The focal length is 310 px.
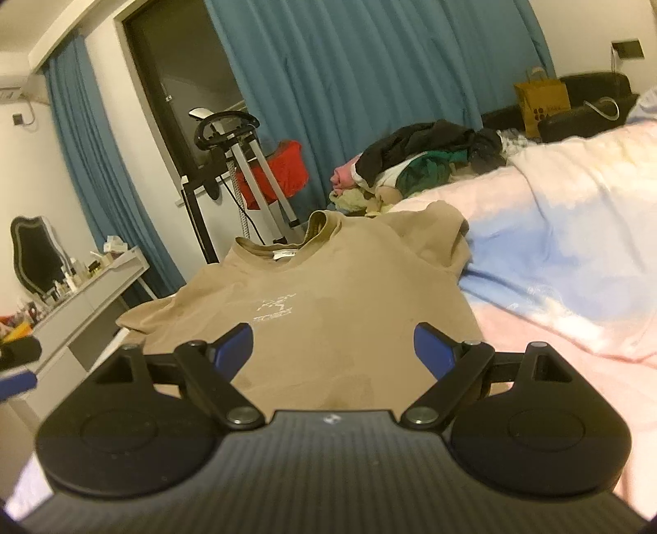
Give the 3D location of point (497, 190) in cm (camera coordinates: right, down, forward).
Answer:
(26.9, -10.8, 44.1)

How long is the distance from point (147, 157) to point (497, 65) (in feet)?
6.922

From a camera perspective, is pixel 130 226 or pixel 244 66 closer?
pixel 244 66

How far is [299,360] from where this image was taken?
0.285 metres

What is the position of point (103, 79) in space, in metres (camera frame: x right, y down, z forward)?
(-1.512, -1.162, 1.308)

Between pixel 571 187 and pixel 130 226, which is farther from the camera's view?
pixel 130 226

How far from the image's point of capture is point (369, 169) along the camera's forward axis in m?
1.133

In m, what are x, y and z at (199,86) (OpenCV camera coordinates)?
(-0.819, -1.039, 1.520)

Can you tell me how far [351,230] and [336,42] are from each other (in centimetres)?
129.4

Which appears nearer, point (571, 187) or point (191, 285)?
point (571, 187)

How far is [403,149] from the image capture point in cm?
108.4

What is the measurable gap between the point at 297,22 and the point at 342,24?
0.746 ft

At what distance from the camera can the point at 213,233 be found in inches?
66.94

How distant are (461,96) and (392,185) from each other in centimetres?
75.2

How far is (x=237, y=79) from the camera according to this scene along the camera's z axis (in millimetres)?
1256

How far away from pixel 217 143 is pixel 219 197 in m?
0.754

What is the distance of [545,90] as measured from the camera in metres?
1.037

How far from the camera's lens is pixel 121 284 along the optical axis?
1348 millimetres

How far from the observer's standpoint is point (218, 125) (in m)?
1.006

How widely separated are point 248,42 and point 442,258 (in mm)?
1520

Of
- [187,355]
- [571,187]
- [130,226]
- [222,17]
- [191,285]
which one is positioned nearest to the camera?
[187,355]

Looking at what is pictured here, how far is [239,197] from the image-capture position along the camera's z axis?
1135 millimetres

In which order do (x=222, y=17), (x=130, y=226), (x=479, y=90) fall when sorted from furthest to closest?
1. (x=130, y=226)
2. (x=479, y=90)
3. (x=222, y=17)
